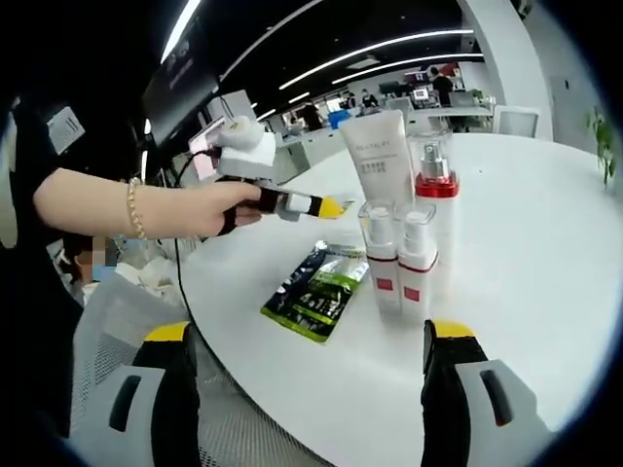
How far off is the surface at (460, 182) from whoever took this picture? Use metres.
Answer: 0.363 metres
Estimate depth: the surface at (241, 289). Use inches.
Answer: 13.2 inches
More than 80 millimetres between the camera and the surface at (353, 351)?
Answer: Yes
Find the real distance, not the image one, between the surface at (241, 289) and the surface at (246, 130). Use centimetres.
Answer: 25.4 centimetres
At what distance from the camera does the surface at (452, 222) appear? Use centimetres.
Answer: 13.8 centimetres
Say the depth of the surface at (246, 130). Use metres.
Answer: 0.205 metres
